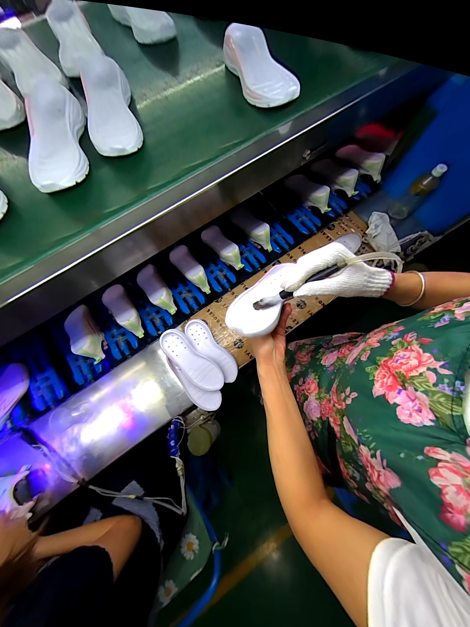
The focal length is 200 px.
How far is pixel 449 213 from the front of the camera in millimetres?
561

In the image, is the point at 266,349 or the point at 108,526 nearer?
the point at 266,349

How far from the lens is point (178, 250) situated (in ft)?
2.38

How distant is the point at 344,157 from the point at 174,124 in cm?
69.1

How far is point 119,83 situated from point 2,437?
96.0cm

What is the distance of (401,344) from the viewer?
21.1cm

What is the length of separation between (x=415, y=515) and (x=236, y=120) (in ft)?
1.91

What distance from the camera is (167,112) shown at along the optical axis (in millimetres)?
394

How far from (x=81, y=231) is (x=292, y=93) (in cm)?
42.3

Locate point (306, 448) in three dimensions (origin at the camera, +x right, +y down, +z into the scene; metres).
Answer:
(0.111, 0.210, 0.310)

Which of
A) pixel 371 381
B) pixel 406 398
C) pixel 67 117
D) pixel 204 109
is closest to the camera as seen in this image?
pixel 406 398

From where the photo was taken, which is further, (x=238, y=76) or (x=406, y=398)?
(x=238, y=76)

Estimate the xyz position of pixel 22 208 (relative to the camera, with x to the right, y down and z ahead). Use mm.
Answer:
(-368, -182, 343)

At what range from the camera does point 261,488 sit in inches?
46.51

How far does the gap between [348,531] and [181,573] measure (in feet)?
2.75

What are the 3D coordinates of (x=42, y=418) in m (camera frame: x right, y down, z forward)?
(-0.576, 0.313, 0.592)

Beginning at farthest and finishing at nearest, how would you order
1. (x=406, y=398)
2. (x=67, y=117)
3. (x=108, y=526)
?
(x=108, y=526), (x=67, y=117), (x=406, y=398)

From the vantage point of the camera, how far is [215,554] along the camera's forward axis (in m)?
0.67

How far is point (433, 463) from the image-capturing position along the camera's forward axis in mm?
132

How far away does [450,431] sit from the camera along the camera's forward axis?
14.3cm

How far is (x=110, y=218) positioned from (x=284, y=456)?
0.50m

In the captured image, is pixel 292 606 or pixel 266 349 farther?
pixel 292 606

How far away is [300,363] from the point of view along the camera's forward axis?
48.3 centimetres
